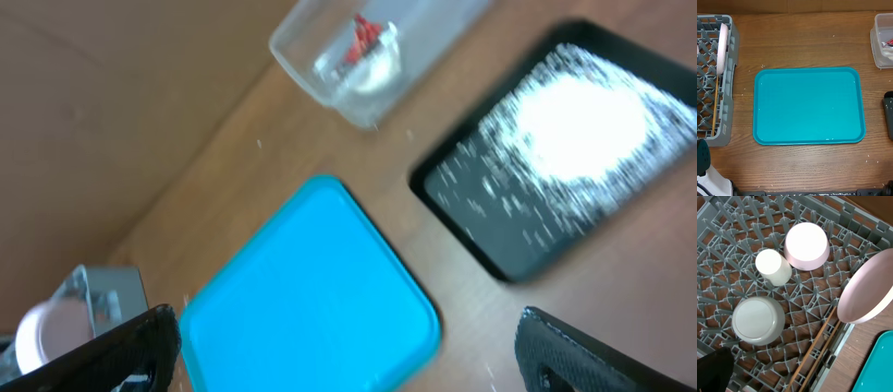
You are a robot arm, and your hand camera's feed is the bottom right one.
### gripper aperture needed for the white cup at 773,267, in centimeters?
6.2cm

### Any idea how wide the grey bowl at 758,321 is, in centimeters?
11.2cm

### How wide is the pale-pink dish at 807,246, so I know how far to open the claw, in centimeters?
10.5cm

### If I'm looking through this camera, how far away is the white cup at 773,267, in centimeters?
37.9cm

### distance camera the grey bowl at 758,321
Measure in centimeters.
37.5cm

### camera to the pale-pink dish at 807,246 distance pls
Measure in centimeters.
41.3cm

